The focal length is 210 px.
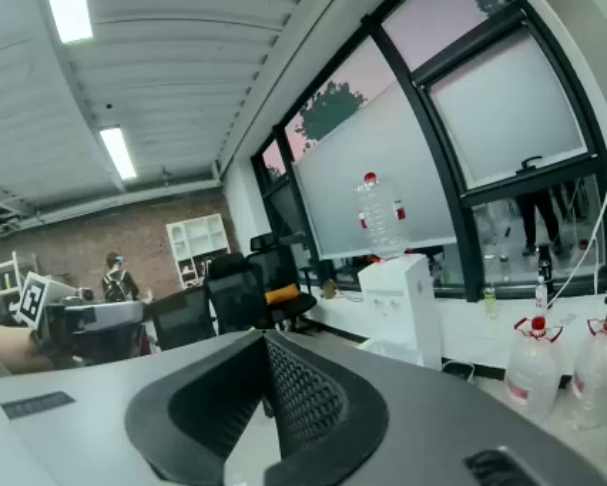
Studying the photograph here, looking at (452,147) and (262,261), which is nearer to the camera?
(452,147)

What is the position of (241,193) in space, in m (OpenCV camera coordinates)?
(-0.995, -0.807, 3.321)

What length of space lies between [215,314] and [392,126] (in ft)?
6.71

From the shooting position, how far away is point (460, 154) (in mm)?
1186

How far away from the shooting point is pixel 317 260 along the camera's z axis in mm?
2671

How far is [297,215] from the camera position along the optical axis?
284.3 cm

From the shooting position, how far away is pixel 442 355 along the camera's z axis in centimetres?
128.6

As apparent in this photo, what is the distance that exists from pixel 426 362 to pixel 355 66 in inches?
87.01

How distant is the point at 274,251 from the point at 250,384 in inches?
92.86

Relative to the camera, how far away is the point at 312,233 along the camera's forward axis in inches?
104.33

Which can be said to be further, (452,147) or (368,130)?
(368,130)

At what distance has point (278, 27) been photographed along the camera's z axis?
1.33 metres

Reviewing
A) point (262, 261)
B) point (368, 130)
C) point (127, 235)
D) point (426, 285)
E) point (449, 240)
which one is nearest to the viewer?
point (426, 285)

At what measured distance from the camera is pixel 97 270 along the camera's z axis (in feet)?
8.57

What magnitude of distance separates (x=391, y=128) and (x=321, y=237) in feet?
4.69

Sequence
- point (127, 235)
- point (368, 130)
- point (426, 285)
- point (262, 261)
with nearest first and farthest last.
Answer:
point (426, 285) → point (368, 130) → point (262, 261) → point (127, 235)

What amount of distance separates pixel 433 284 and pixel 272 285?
155.4 cm

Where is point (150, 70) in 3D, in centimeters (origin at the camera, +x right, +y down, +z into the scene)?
(-125.9, -146.7, 121.0)

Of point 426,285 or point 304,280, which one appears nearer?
point 426,285

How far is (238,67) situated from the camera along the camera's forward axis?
164.1cm

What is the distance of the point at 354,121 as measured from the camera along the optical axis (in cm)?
174.0

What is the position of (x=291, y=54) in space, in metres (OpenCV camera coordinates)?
(-0.051, -1.634, 1.491)

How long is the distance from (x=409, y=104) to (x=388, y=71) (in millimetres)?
322
